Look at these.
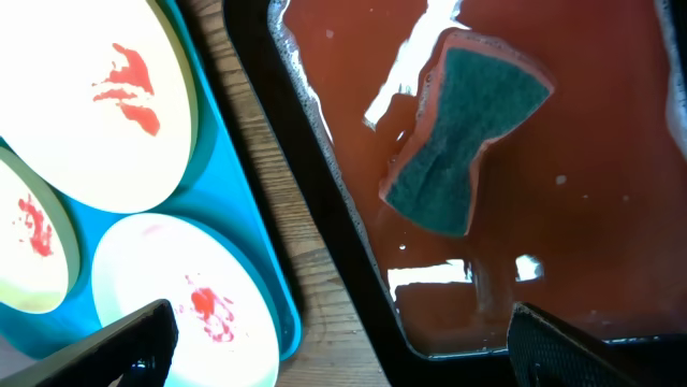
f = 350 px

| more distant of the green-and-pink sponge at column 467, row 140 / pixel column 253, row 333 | pixel column 253, row 333 |
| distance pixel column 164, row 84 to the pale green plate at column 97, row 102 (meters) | 0.067 |
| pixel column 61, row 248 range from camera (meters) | 0.312 |
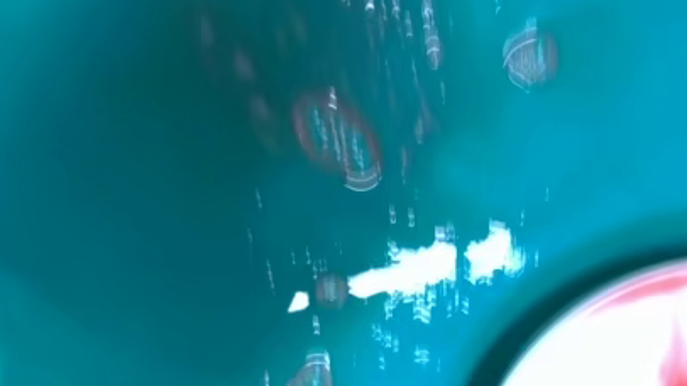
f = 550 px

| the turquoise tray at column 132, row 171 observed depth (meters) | 0.191 |
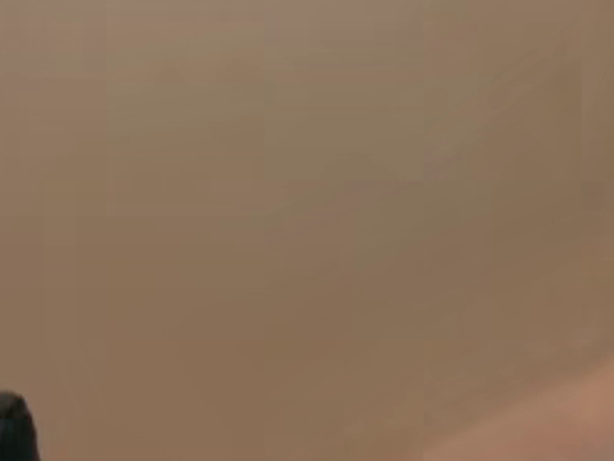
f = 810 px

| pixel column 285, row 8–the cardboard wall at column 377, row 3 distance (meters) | 0.077 |
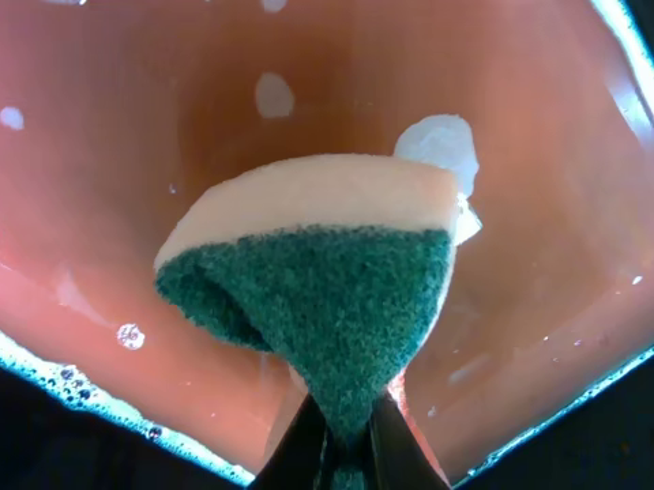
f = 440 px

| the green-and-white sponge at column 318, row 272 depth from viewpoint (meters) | 0.078 |
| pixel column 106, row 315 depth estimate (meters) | 0.121 |
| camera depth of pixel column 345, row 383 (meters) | 0.078 |
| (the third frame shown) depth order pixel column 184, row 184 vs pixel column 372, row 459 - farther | pixel column 372, row 459 |
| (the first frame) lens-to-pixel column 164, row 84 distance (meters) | 0.225 |
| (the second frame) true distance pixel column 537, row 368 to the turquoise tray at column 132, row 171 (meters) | 0.173 |
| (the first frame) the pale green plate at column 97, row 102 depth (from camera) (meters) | 0.250 |
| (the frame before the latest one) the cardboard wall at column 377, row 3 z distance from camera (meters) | 0.662 |
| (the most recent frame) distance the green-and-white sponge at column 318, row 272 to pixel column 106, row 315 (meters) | 0.073 |
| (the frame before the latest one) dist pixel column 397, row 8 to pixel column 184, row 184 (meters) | 0.234 |
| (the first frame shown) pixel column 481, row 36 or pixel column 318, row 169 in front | pixel column 481, row 36 |
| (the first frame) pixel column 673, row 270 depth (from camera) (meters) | 0.177 |
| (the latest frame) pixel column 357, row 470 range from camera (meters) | 0.079 |
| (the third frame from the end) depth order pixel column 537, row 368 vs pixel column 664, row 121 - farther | pixel column 537, row 368 |
